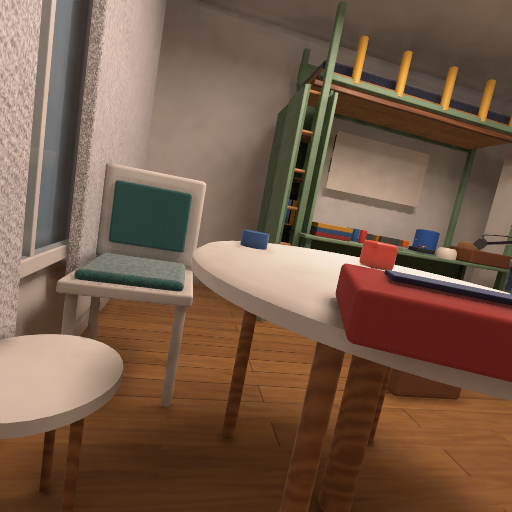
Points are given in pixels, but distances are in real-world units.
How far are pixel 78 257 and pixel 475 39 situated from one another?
11.845 ft

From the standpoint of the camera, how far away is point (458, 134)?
3.24 meters

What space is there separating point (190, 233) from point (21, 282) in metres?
0.73

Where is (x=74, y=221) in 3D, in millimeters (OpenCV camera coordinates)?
(-730, -139, 1278)

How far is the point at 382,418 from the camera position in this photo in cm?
154.6

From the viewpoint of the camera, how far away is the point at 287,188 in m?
2.42

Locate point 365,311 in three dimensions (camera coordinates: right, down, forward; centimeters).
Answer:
(11.0, 5.6, 31.9)

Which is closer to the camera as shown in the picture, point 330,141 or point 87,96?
point 87,96

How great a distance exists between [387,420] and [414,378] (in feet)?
1.19

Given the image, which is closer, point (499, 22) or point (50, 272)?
point (50, 272)

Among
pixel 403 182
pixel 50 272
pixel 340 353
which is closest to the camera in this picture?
pixel 340 353

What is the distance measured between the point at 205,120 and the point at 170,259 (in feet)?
6.79

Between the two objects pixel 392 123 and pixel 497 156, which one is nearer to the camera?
pixel 392 123

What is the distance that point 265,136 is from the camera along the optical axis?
3302 millimetres

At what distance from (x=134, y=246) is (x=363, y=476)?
1.37m

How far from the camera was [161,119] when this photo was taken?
3.08 m

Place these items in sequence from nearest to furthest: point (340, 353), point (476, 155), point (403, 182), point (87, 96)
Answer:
1. point (340, 353)
2. point (87, 96)
3. point (403, 182)
4. point (476, 155)

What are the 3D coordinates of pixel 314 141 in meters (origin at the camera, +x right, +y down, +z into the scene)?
(0.456, -0.892, 2.474)

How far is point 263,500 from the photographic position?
987 millimetres

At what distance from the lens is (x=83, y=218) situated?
1286mm

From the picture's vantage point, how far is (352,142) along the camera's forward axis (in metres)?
3.37

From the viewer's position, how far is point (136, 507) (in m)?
0.89

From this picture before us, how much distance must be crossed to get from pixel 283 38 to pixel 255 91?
0.58 m
